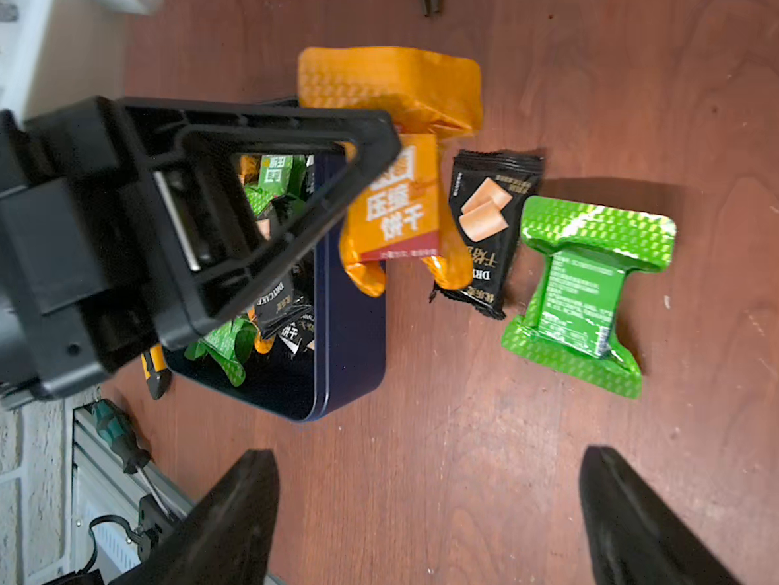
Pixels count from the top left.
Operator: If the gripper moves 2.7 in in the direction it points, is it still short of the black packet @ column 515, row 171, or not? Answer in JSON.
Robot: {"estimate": true}
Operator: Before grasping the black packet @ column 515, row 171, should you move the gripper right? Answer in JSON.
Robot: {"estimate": true}
